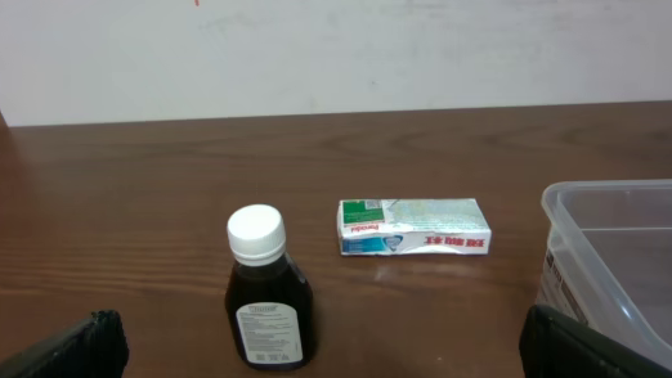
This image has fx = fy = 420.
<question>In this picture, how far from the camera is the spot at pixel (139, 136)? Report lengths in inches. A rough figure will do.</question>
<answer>23</answer>
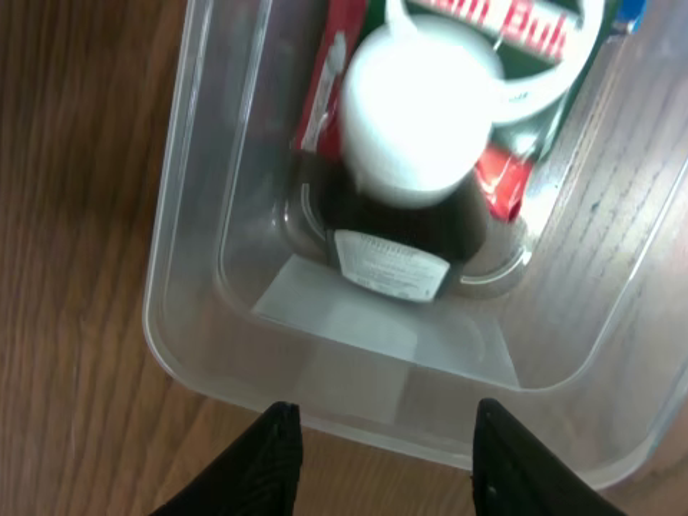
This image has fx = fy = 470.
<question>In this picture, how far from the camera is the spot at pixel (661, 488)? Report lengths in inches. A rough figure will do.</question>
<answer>9</answer>
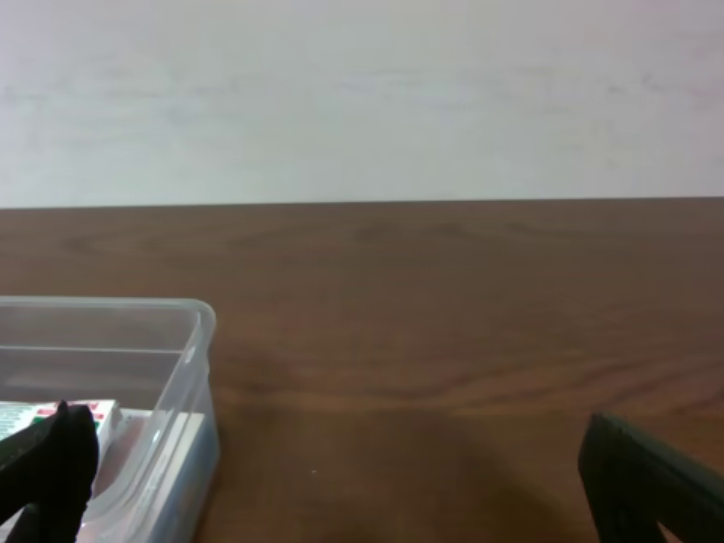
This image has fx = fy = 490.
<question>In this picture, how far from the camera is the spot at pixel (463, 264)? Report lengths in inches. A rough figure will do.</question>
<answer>19</answer>
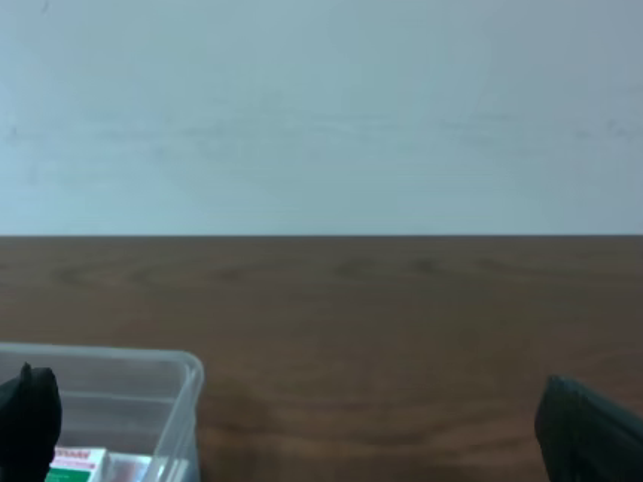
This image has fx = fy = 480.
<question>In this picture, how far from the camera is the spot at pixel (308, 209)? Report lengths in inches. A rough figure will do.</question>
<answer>24</answer>
